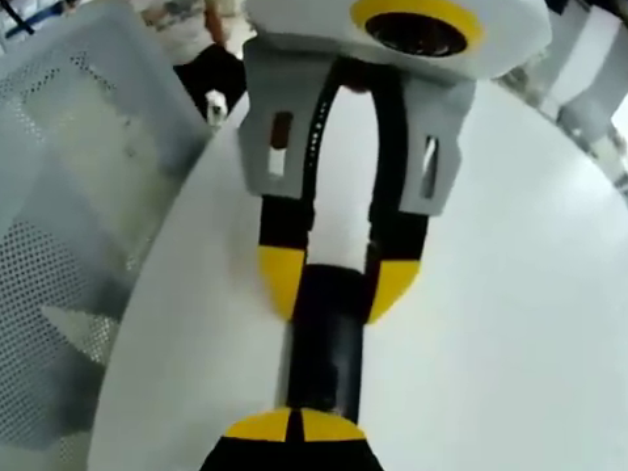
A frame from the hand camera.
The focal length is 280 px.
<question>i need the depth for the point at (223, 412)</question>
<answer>approximately 4.6 inches</answer>
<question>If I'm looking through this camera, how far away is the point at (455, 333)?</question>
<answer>approximately 6.3 inches</answer>
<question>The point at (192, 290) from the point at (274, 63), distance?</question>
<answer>approximately 5.0 inches</answer>
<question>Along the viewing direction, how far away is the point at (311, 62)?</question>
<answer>approximately 3.5 inches</answer>
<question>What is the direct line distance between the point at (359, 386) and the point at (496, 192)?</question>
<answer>approximately 9.4 inches</answer>
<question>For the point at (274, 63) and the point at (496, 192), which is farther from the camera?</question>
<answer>the point at (496, 192)</answer>
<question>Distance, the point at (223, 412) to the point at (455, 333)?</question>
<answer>approximately 6.0 inches</answer>
